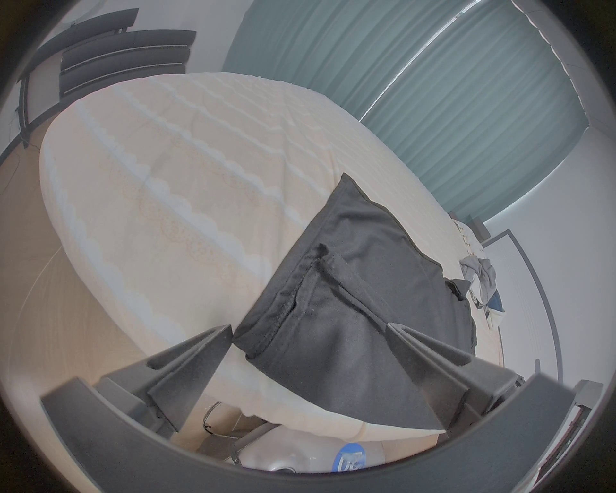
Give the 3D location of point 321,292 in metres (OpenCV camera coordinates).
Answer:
(0.012, 0.041, 0.145)

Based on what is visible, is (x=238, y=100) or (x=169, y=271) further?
(x=238, y=100)

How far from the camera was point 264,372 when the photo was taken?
0.313 ft

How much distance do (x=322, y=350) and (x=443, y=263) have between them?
456mm

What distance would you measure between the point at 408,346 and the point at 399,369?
13.4cm

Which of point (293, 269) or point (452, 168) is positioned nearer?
point (293, 269)

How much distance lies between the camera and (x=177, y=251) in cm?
10.1

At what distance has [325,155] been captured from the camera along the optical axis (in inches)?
11.71

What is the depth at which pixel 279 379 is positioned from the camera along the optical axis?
0.10m

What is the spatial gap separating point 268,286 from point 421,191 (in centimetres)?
93.6

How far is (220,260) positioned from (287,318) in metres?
0.07

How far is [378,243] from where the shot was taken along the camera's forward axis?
22.9 cm

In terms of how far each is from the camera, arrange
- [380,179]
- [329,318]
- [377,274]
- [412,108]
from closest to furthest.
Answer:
[329,318], [377,274], [380,179], [412,108]

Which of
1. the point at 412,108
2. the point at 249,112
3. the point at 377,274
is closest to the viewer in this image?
the point at 377,274

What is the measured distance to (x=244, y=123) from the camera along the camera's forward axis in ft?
0.72

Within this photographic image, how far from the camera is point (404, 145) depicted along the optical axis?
4.071 ft

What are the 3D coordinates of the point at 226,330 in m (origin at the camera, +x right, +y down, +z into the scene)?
(-0.049, 0.050, 0.087)

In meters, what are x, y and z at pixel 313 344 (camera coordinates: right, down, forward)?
(0.005, 0.077, 0.120)

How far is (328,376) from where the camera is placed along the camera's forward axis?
0.11 m

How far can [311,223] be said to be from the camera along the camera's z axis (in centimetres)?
18.4

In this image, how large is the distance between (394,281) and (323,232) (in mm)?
121

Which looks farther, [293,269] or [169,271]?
[293,269]

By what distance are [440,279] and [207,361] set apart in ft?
1.32
